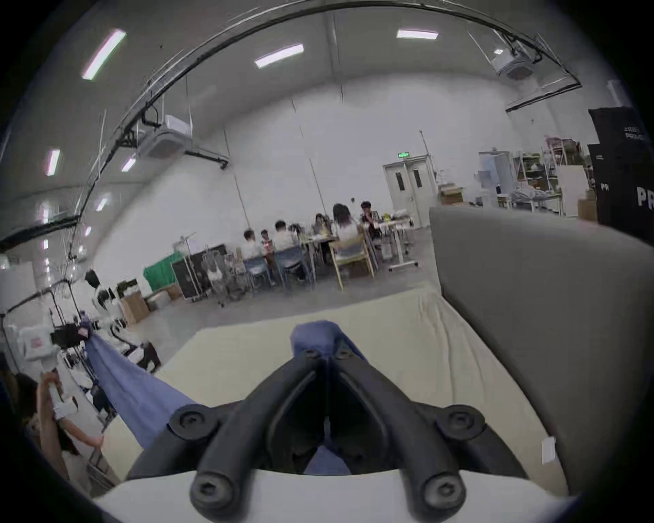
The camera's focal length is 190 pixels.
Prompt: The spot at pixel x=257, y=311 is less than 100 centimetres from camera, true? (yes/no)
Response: No.

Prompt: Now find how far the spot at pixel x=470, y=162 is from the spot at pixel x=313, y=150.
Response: About 545 centimetres, straight-line.

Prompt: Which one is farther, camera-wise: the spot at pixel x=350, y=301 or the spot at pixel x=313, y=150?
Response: the spot at pixel x=313, y=150

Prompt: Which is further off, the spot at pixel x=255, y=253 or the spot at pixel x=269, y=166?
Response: The spot at pixel x=269, y=166 sits farther back.

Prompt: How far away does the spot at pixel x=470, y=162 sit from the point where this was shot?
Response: Estimated at 495 centimetres.

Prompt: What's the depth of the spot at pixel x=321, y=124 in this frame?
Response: 519 centimetres or so.

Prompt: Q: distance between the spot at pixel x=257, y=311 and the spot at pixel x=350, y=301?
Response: It's about 157 centimetres.

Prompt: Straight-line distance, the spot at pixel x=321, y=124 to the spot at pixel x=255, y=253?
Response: It comes to 467 centimetres.

